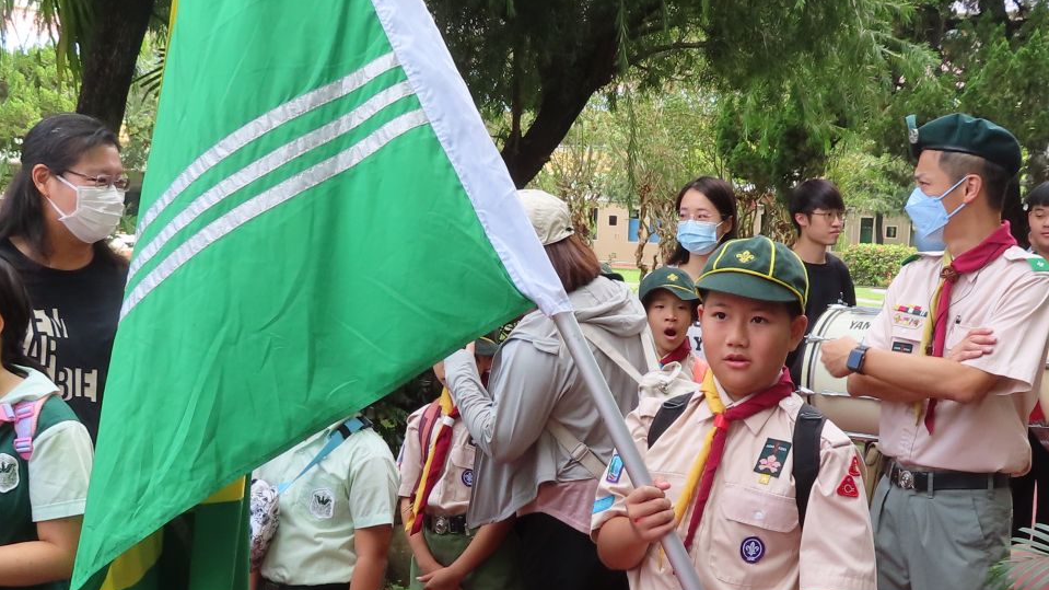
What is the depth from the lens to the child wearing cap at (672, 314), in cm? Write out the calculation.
Edges: (667, 265), (667, 367)
Real span parallel to the image plane ≈ 34.3 cm
Span in pixels = 367 − 265 = 102 px
Focal length ≈ 1420 px
Distance from the camera = focal length × real span / span in pixels = 1420 × 34.3 / 102 = 477.5 cm
